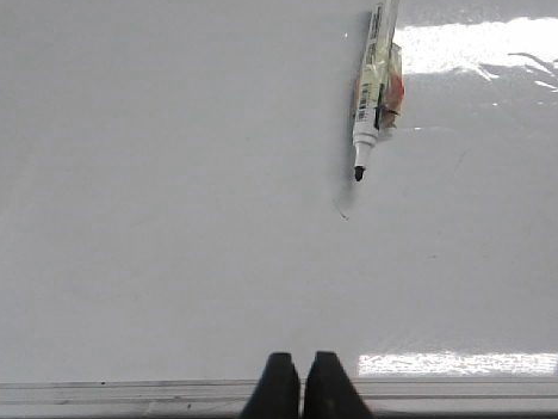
The fingertips will meet the marker after a gripper-frame move of 4.6 cm to the right, 3.8 cm up and 25.2 cm forward.
